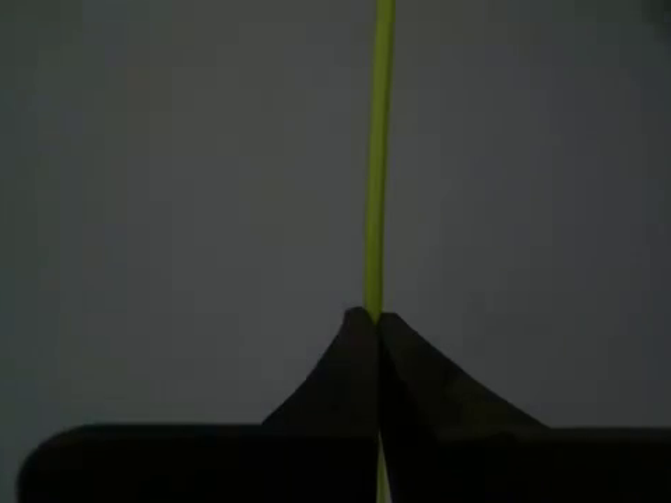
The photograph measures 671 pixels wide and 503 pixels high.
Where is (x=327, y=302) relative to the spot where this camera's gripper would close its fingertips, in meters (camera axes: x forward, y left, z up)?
(0.080, 0.013, -0.002)

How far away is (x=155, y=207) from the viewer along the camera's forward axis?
231mm

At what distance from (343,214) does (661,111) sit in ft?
0.375

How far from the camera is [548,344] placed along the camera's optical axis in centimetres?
15.5

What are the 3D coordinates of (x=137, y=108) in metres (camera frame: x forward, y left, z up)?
(0.240, 0.105, 0.076)

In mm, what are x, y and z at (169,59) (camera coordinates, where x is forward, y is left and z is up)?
(232, 85, 99)

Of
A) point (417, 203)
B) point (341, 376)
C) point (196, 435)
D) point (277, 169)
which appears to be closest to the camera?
point (196, 435)

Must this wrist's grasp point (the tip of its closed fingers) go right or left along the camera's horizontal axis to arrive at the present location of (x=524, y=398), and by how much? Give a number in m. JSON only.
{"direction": "right", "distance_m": 0.056}

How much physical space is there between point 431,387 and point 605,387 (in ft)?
0.366

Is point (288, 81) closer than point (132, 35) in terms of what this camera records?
Yes

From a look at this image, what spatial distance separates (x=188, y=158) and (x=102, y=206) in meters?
0.063

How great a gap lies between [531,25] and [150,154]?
184 mm

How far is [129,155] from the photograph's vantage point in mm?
240

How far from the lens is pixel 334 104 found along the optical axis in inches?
7.57

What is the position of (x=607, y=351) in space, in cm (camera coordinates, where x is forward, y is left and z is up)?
(14.8, -8.9, -3.3)

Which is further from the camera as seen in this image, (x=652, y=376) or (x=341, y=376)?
(x=652, y=376)

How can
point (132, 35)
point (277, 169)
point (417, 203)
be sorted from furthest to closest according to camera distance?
point (132, 35) > point (277, 169) > point (417, 203)

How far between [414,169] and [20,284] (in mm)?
248

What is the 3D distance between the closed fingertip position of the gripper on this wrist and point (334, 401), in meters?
0.047

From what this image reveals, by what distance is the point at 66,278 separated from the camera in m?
0.256

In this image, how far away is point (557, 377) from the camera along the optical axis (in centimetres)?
15.3

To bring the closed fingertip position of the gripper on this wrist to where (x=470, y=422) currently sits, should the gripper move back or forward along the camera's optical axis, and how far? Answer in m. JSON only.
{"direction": "back", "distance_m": 0.052}

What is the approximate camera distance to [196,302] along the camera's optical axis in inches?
8.55

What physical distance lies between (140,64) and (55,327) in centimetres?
15.5

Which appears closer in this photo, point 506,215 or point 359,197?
point 506,215

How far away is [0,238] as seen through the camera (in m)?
0.283

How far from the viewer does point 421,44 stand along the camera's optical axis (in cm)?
17.8
